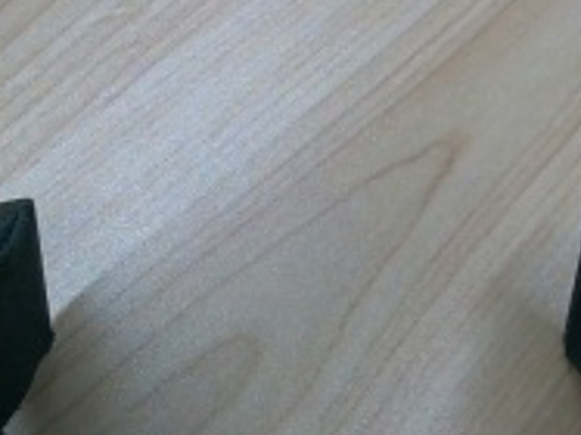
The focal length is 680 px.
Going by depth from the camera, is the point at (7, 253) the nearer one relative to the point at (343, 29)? Yes.
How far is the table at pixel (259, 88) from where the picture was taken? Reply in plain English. The distance between the camera and the table at pixel (259, 88) comes out to 12.3 cm.
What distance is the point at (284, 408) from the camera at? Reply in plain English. From where the picture was taken, the point at (284, 408) is about 9.7 cm away.
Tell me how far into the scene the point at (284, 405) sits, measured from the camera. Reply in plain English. Relative to the camera, the point at (284, 405) sits at a depth of 9.7 cm.
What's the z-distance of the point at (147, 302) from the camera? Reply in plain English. In this image, the depth of the point at (147, 302) is roughly 10.4 cm.
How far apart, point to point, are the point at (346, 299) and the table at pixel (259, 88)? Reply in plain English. Straight-line distance, the point at (346, 299) to the table at pixel (259, 88): 4.3 cm.
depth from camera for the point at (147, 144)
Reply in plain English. The point at (147, 144) sits 11.7 cm from the camera.
